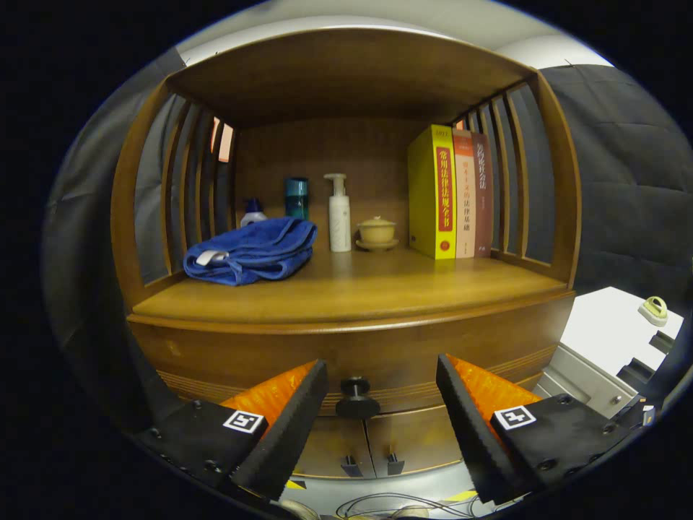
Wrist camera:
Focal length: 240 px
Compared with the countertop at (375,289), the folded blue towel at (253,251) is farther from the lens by 45 mm.
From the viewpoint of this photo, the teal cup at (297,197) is 489 mm away.
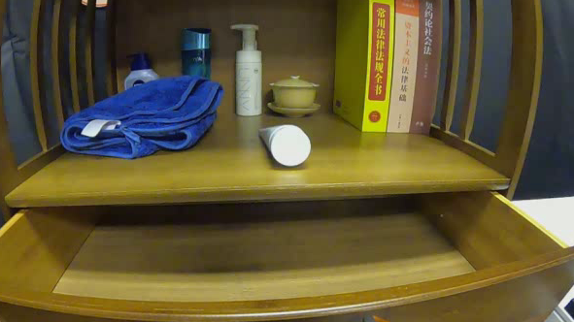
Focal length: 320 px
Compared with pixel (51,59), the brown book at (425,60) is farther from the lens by 112 mm.
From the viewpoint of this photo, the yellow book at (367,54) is 439 mm away.
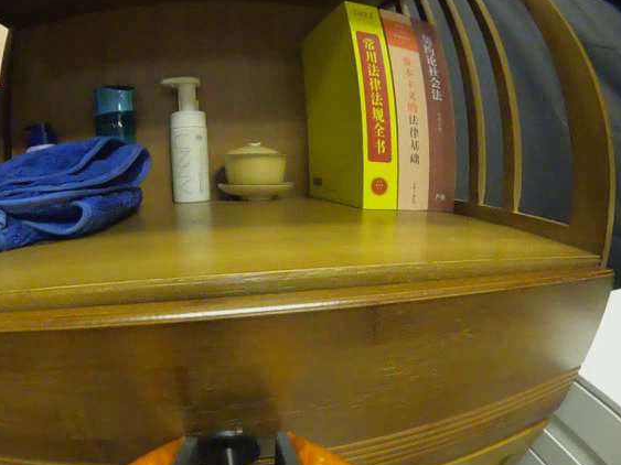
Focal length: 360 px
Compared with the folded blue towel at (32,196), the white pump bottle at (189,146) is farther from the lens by 232 mm.
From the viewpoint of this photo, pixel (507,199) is 326 mm away.
